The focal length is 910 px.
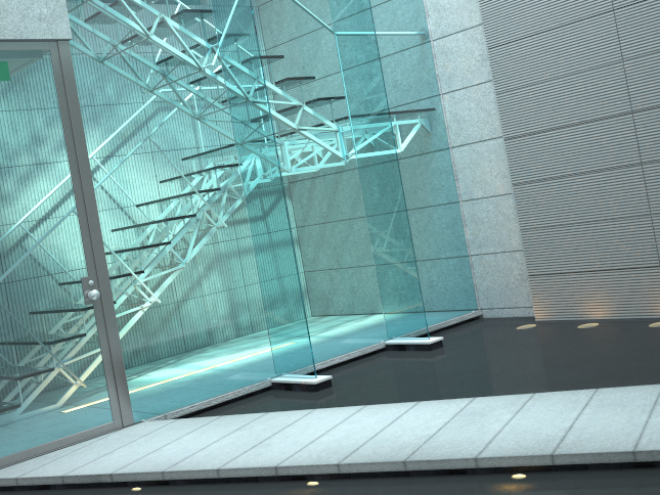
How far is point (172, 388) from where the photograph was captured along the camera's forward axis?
5.04 meters

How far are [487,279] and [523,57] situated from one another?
1673 millimetres

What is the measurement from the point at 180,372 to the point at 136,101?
1509 mm

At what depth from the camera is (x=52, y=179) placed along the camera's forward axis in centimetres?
469

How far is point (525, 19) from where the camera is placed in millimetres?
5735

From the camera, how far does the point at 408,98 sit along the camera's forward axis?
21.0ft

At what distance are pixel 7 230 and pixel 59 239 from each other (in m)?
0.27

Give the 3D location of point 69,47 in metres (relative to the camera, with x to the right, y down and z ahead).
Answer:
(-1.37, -1.05, 4.78)

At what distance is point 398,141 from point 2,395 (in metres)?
3.09

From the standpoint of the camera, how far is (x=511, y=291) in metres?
6.43

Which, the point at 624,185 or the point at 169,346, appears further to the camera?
the point at 624,185

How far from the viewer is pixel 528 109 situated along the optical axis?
5.84 meters

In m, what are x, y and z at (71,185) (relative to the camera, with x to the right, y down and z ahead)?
(-1.33, -0.32, 4.75)

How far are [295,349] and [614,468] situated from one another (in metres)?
2.58

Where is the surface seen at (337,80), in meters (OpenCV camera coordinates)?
(0.05, -1.11, 5.97)

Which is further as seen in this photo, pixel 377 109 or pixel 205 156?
pixel 377 109

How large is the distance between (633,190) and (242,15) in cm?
254

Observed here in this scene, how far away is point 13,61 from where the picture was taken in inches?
181

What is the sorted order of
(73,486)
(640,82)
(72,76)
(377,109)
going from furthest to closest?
(377,109) > (640,82) > (72,76) > (73,486)

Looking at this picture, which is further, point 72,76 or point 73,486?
point 72,76

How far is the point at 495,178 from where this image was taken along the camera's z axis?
20.9 ft

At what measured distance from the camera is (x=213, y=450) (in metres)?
3.99

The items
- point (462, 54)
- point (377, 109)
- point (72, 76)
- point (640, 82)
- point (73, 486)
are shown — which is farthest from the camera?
point (462, 54)
